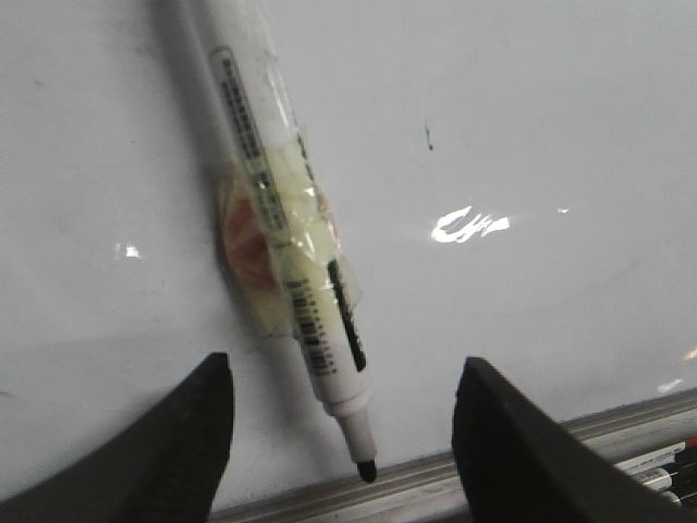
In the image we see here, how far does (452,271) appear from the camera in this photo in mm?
170

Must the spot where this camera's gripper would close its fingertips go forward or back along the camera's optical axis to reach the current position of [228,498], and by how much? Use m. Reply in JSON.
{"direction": "forward", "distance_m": 0.027}

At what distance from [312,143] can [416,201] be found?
3.8 centimetres

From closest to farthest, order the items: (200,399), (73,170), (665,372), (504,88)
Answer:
(200,399) < (73,170) < (504,88) < (665,372)

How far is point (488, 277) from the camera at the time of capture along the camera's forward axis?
0.581 feet

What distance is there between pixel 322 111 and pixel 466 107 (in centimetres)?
4.9

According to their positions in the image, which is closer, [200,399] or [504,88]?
[200,399]

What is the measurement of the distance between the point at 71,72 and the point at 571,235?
6.39 inches

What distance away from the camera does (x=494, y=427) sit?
0.300 ft

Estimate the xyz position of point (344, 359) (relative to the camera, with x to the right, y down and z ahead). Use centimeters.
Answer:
(-0.1, 2.9, 12.9)

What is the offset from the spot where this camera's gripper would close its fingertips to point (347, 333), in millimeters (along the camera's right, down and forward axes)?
(0, -10, 13)

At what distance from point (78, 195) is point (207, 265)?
0.108 ft

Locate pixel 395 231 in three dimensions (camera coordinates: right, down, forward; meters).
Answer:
(0.014, -0.003, 0.160)

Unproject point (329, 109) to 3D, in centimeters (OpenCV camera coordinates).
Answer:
(-0.5, -3.6, 14.8)

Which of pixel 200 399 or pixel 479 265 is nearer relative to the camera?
pixel 200 399

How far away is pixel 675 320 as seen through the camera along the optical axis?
22.3 cm

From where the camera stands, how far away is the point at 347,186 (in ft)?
0.50

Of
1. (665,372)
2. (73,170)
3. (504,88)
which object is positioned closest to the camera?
(73,170)

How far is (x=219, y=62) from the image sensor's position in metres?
0.12

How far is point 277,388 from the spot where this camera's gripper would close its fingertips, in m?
0.04

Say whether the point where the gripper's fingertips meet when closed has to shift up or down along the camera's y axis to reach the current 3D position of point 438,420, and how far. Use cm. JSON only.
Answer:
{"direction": "down", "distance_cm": 2.4}

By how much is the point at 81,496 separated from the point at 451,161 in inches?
5.24

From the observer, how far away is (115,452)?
7.4 centimetres

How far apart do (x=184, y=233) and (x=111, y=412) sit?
1.78 inches

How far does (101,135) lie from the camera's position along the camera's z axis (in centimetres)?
12.3

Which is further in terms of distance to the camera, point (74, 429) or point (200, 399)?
point (74, 429)

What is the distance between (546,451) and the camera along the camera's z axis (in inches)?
3.10
